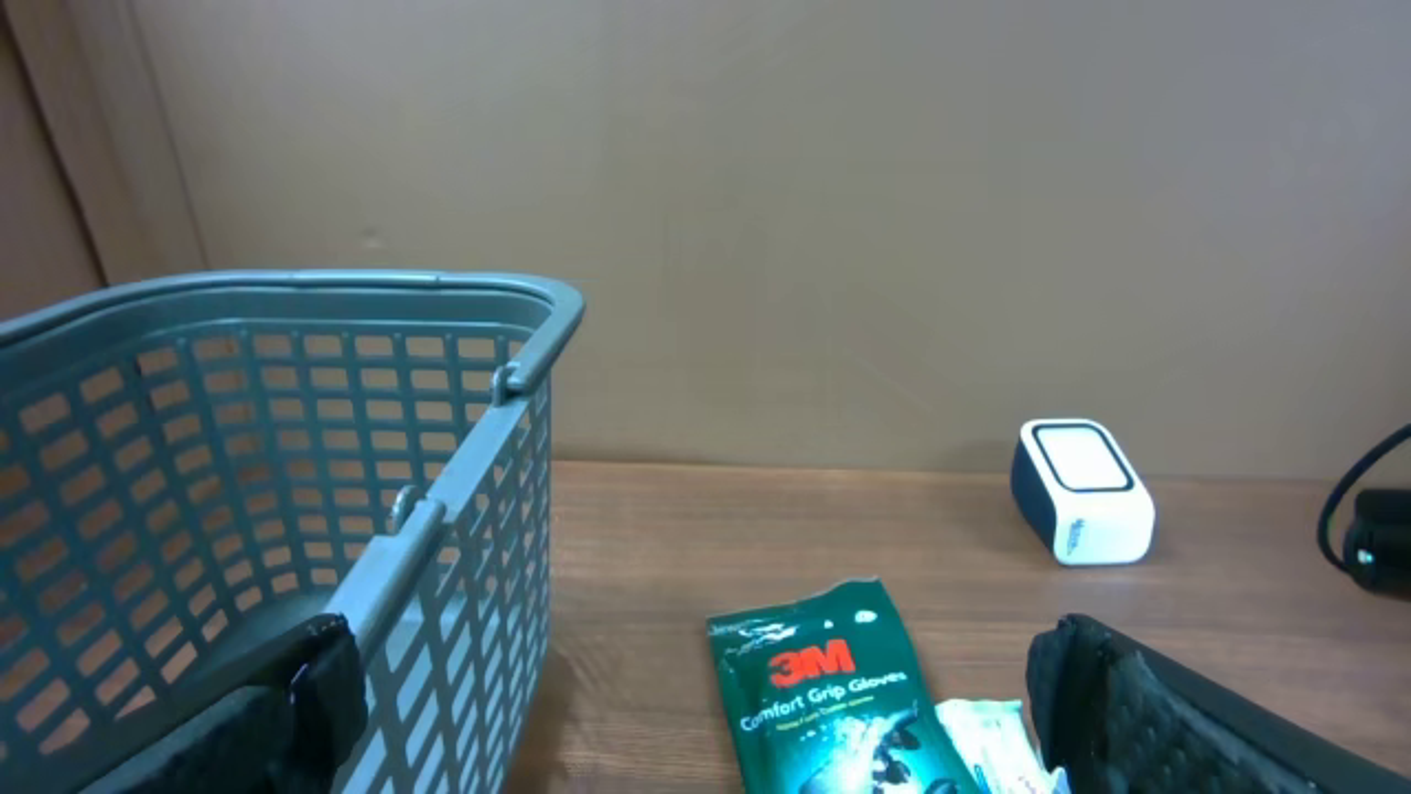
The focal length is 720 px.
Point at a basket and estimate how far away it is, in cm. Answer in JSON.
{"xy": [243, 409], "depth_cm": 50.8}
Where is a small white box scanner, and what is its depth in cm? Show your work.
Location: (1074, 484)
Edges: (1032, 422), (1124, 562)
Apparent size = √((1124 − 1032)² + (562 − 422)²) = 168 px
Actual size ≈ 14.5 cm
Depth = focal length × actual size / apparent size = 720 × 14.5 / 168 = 62.1 cm
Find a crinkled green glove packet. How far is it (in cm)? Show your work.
Location: (834, 726)
Edges: (733, 735), (925, 684)
Apparent size = √((925 − 733)² + (735 − 684)²) = 199 px
Actual size ≈ 12.7 cm
Depth = focal length × actual size / apparent size = 720 × 12.7 / 199 = 45.9 cm
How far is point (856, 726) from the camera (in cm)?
43.4
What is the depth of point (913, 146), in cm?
64.0
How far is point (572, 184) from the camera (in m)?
0.677
